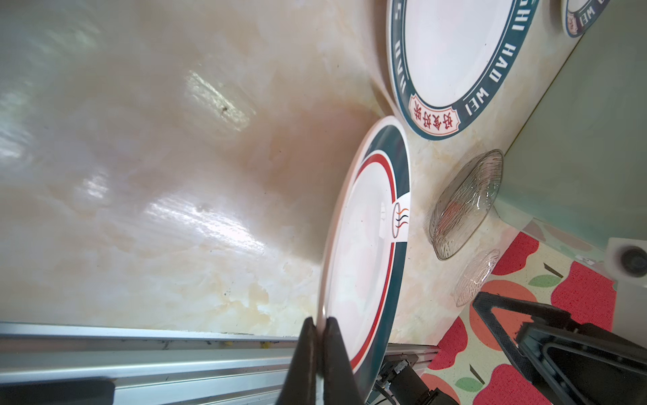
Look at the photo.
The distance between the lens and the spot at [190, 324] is 6.2 inches.
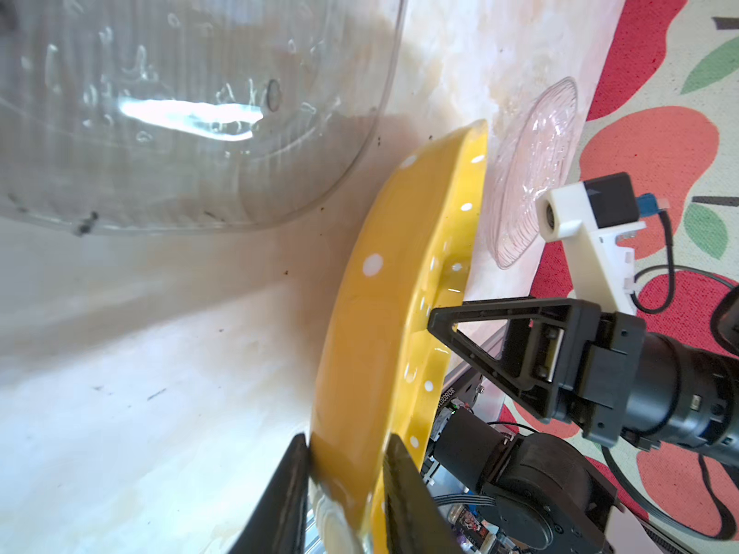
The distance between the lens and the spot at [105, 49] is 2.8 inches.
